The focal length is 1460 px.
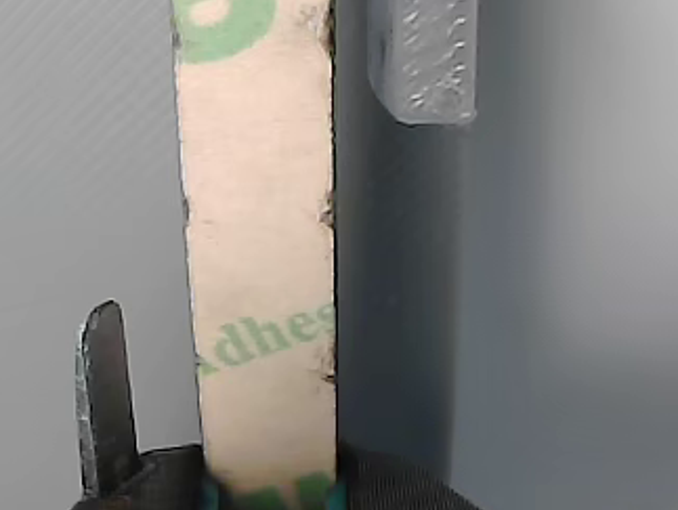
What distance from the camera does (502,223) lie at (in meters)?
0.191

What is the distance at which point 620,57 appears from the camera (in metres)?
0.178

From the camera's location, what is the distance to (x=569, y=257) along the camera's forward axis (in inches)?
7.57

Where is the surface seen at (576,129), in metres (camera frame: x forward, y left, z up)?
(0.183, -0.030, 0.016)

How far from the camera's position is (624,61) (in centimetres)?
17.8

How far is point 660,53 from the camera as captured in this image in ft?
0.581

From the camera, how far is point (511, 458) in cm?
21.0

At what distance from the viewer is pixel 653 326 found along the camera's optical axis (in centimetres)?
19.7

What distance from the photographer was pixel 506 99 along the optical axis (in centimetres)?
18.2

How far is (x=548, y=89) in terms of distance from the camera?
0.593 feet
